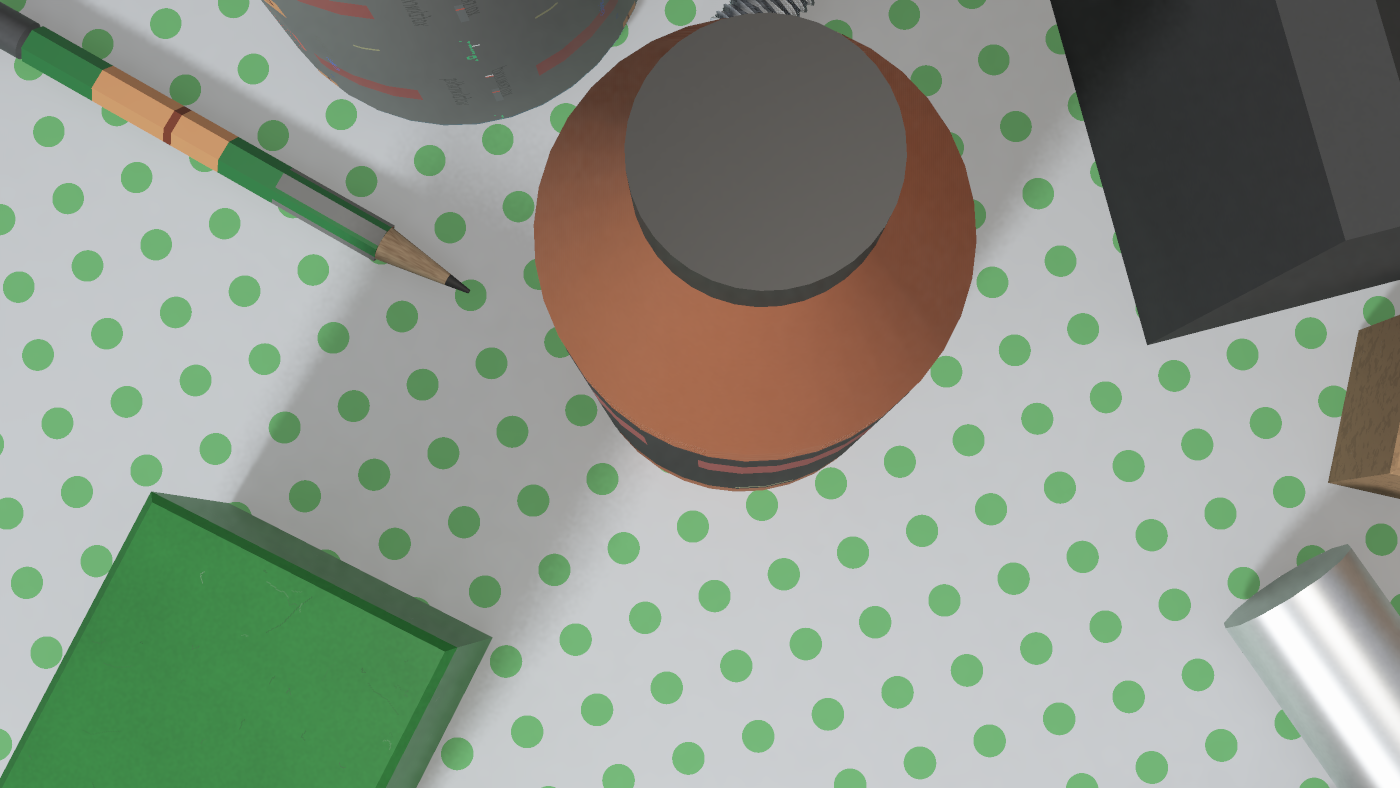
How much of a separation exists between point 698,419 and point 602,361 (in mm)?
14

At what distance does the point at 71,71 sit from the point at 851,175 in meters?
0.218

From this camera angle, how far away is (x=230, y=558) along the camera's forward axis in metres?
0.324

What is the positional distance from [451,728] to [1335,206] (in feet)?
0.632

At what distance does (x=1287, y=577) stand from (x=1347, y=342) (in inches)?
1.85

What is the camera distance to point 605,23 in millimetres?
366

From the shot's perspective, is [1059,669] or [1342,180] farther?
[1059,669]

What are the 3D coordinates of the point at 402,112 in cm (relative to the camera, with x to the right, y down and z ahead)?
(-5.5, -5.2, 37.7)

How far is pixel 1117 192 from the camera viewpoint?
375mm

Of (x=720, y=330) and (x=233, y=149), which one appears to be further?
(x=233, y=149)

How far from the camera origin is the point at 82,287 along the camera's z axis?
1.262ft

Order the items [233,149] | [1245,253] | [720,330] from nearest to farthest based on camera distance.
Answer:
[720,330], [1245,253], [233,149]

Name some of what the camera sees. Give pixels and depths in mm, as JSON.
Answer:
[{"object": "bottle", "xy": [753, 246], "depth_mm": 213}]

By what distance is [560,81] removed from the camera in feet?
1.230

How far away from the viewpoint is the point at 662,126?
215 millimetres

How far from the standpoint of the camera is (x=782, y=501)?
380 millimetres

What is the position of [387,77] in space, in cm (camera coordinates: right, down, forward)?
(-5.4, -5.5, 34.9)

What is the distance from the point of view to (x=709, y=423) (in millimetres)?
258
